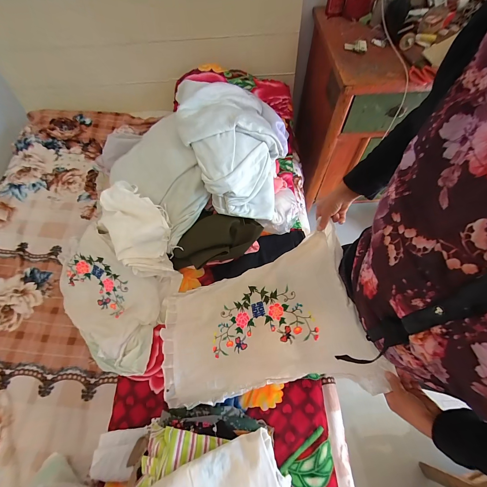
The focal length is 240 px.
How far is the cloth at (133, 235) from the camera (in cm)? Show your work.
Edges: (116, 182), (163, 276)
True span ≈ 36.2 cm
Span in pixels = √((163 - 116)² + (276 - 182)²) = 105 px
Distance = focal length · true span / span in pixels = 240 · 36.2 / 105 = 82.7 cm
